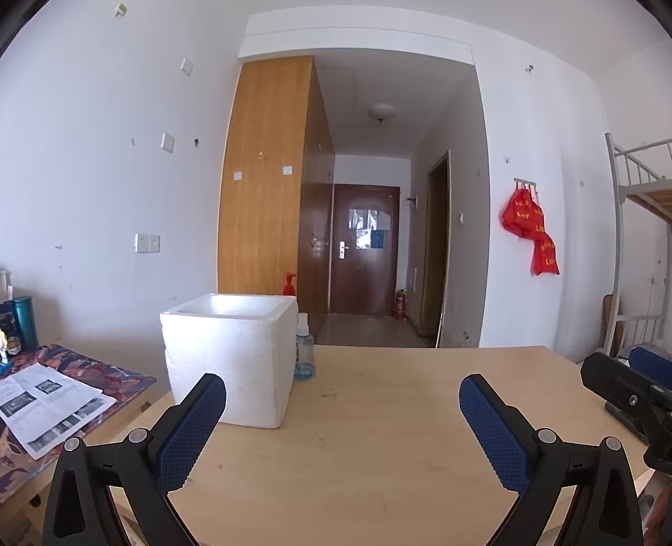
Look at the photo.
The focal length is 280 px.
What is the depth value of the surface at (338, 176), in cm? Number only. 420.1
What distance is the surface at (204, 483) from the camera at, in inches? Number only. 8.3
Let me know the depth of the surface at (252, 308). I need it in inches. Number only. 18.9
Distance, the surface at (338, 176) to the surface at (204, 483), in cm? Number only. 435.7
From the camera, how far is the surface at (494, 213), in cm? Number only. 160.8
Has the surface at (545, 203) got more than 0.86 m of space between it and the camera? Yes.
